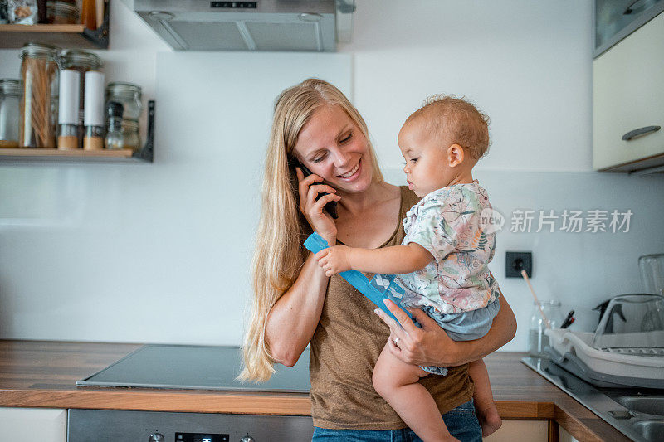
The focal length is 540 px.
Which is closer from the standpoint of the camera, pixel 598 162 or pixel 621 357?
pixel 621 357

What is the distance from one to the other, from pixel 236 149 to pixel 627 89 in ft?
4.17

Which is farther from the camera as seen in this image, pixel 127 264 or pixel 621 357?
pixel 127 264

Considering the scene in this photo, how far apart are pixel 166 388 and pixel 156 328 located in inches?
23.2

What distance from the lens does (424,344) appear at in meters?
0.96

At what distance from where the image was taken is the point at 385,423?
3.42 ft

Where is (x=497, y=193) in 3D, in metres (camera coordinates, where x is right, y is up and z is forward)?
(0.58, 0.10, 1.87)

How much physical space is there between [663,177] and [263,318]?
59.3 inches

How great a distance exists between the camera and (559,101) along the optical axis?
1874 mm

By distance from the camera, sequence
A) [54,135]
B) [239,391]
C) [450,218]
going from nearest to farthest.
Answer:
[450,218]
[239,391]
[54,135]

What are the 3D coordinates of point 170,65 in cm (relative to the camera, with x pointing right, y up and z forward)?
(-58, 55, 191)

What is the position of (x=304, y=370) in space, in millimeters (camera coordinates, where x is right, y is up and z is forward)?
(-83, -448, 1606)

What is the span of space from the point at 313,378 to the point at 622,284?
1.28 m

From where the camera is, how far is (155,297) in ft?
6.28

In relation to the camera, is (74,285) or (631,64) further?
(74,285)

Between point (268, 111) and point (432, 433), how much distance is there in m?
1.27

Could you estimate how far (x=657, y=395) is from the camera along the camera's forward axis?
1.37 m

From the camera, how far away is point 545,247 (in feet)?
6.12

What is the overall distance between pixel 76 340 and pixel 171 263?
44 cm

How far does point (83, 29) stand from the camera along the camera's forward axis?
1.71 metres

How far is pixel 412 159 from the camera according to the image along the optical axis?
1049 mm

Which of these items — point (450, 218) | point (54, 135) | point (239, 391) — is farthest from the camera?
point (54, 135)

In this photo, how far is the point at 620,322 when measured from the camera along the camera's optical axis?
1.57m
